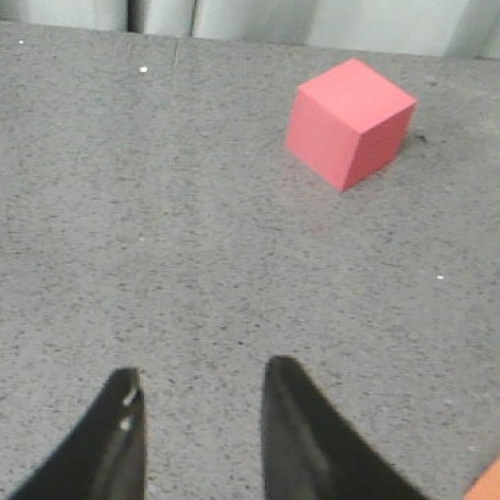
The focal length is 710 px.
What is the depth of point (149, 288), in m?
0.456
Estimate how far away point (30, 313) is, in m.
0.438
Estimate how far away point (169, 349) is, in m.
0.429
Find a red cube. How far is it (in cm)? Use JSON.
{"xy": [349, 120], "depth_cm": 48.8}
